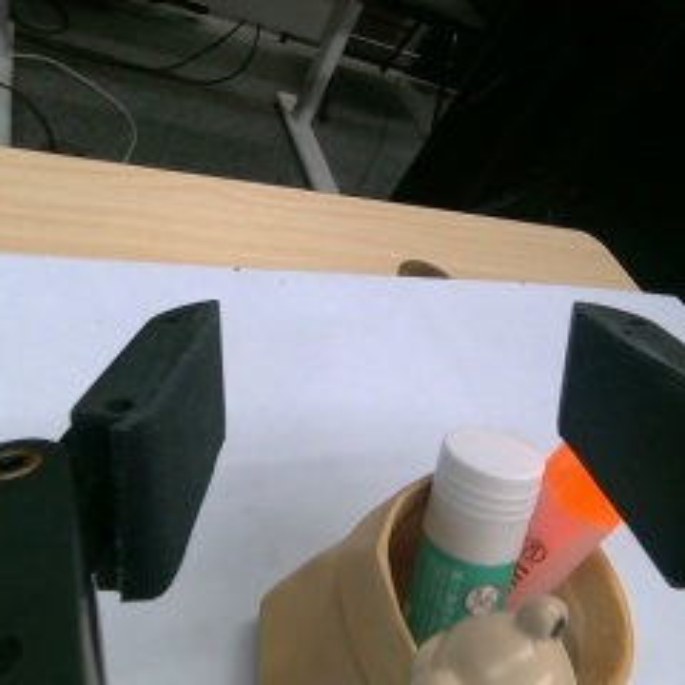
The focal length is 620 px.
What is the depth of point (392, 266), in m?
0.397
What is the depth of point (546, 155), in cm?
130.9
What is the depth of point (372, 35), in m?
2.164
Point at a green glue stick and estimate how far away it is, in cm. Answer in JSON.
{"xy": [486, 483], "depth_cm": 14.3}
